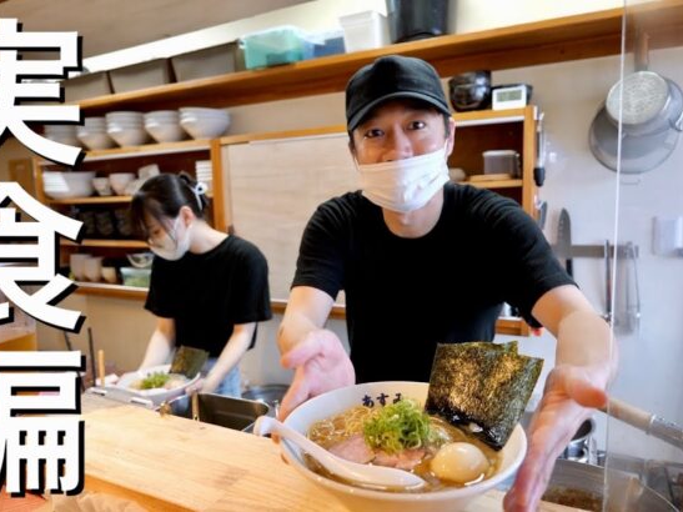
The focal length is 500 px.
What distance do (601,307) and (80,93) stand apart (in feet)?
11.8

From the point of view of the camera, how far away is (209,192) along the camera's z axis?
10.2 ft

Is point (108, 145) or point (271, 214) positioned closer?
point (271, 214)

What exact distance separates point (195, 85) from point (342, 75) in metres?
0.90

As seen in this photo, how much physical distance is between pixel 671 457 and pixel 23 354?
161 centimetres

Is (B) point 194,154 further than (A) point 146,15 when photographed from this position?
Yes

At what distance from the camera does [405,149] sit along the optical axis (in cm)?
126

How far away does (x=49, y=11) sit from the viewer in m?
1.74

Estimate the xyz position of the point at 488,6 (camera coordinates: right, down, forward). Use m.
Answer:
(0.70, -1.18, 2.37)

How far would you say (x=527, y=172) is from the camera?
215 centimetres

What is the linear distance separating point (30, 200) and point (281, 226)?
4.98 ft

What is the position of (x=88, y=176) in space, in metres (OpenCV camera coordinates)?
(-1.88, -0.59, 3.70)

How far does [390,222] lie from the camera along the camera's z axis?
1.40 m

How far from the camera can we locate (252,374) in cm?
324

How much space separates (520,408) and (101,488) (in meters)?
0.79

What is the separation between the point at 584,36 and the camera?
2.12 metres

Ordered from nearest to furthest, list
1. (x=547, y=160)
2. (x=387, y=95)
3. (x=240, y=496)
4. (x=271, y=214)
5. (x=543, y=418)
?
(x=543, y=418) < (x=240, y=496) < (x=387, y=95) < (x=547, y=160) < (x=271, y=214)

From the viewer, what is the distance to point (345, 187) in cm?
261

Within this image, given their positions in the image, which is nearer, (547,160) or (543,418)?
(543,418)

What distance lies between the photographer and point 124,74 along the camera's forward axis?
3283mm

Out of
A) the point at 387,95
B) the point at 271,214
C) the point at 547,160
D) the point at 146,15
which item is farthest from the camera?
the point at 271,214

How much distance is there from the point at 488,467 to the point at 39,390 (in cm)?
105

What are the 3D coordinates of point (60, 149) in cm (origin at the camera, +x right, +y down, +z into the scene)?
(-92, -35, 164)
